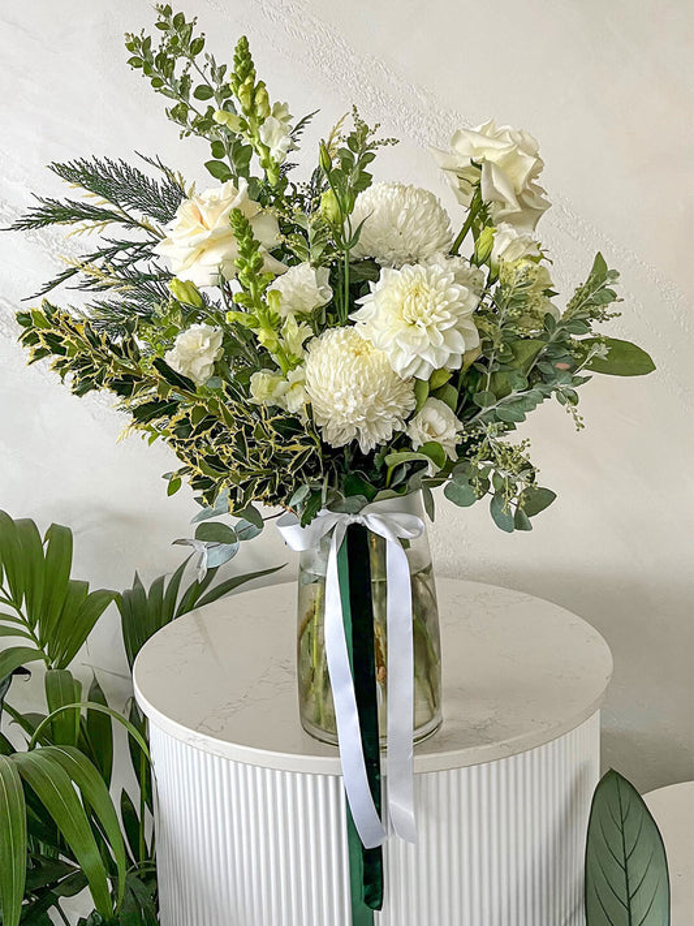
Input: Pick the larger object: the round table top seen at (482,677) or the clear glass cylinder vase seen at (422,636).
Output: round table top
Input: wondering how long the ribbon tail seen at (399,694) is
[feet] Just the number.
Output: 0.8
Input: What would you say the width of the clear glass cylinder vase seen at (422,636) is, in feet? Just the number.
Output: 0.4
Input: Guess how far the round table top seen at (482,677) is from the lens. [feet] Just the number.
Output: 4.7
